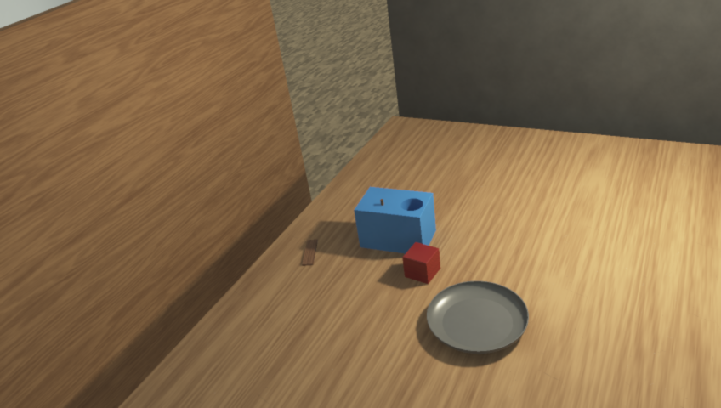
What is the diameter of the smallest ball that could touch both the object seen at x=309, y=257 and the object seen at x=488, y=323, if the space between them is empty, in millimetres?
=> 231
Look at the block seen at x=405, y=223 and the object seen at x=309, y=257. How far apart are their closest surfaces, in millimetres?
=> 77
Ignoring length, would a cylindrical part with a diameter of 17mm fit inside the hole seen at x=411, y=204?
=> yes
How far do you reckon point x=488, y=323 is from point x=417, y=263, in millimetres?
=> 144
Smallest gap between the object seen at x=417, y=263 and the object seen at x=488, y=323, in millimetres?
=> 41
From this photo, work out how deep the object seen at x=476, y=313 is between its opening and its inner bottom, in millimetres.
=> 16
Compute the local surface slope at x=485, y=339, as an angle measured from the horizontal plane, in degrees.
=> 0
